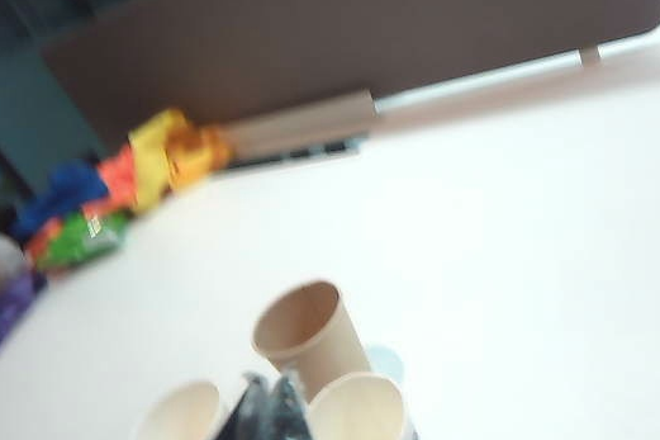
gripper-frame up/down to the white cup near 181,425: down 29cm
TCP lateral offset to the white cup near 181,425: left 10cm
forward reach from the fingertips to the white cup near 181,425: 18cm
forward reach from the fingertips to the tan cup near 308,348: 21cm
